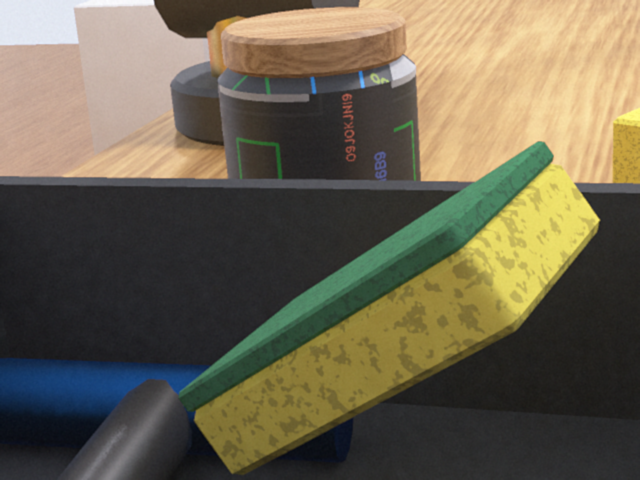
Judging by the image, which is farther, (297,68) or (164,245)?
(297,68)

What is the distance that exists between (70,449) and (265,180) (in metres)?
0.103

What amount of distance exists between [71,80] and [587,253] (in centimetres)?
430.6

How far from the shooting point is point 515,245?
248mm

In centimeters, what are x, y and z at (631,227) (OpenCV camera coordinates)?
(8.9, -0.4, 33.0)

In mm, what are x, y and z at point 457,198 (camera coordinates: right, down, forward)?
(33, -10, 280)

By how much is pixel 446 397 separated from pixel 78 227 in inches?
5.19

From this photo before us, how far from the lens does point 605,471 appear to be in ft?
1.065

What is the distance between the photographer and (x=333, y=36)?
427mm

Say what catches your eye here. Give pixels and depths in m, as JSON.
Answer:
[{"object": "sponge", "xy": [396, 312], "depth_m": 0.246}]

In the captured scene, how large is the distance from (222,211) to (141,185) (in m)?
0.028

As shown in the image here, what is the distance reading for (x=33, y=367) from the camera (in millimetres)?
355

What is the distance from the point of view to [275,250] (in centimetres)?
36.4

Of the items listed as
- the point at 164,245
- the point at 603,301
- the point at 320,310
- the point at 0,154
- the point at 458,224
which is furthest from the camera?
the point at 0,154

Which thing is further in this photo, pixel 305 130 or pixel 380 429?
pixel 305 130

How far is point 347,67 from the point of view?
43.1 cm

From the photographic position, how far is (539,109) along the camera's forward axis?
2.399 feet

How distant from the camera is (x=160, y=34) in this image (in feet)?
8.751
